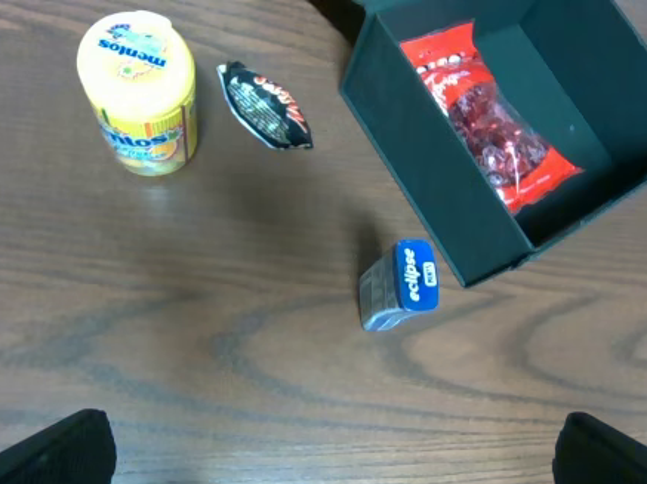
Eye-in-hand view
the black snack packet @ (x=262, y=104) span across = 0.036 metres
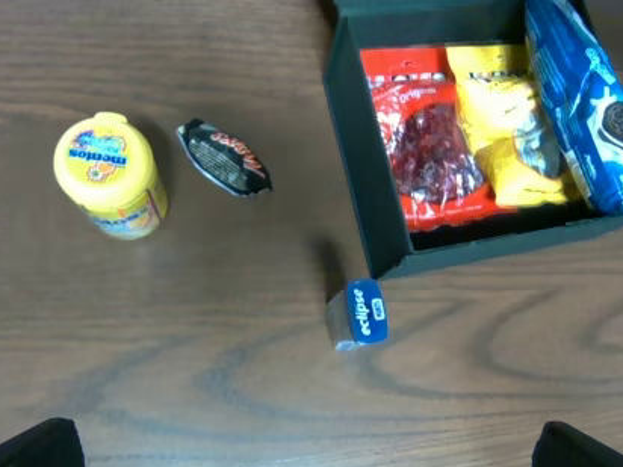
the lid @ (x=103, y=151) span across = 0.055 metres
